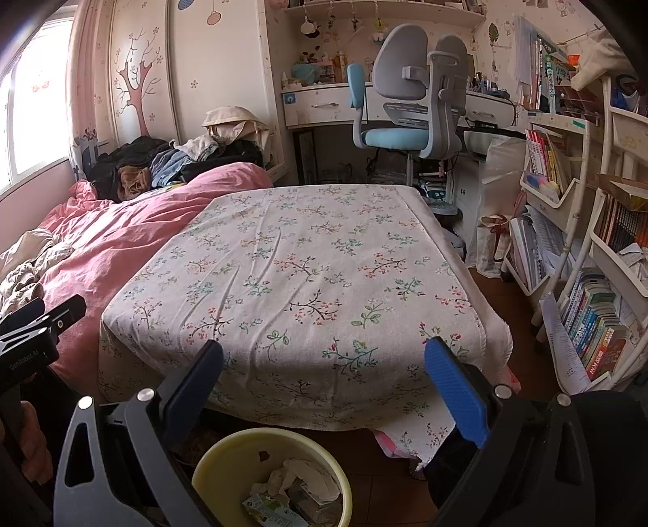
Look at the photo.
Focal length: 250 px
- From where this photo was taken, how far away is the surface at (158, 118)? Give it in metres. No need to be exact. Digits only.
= 1.09
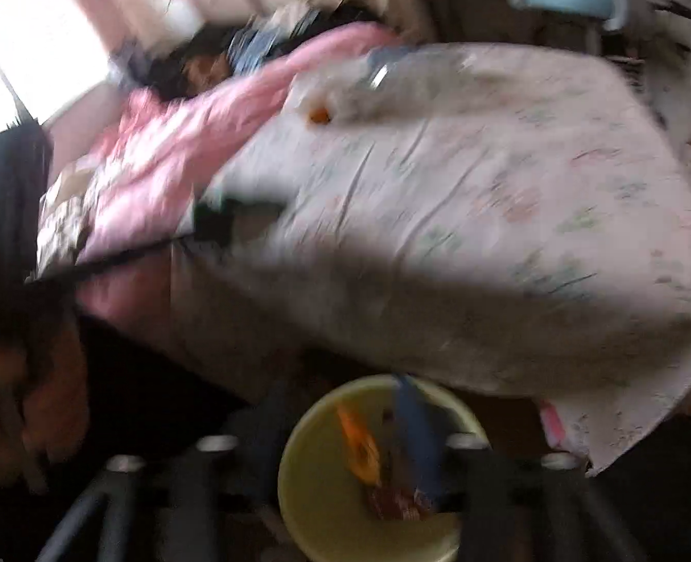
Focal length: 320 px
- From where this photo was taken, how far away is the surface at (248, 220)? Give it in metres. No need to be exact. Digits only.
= 0.27
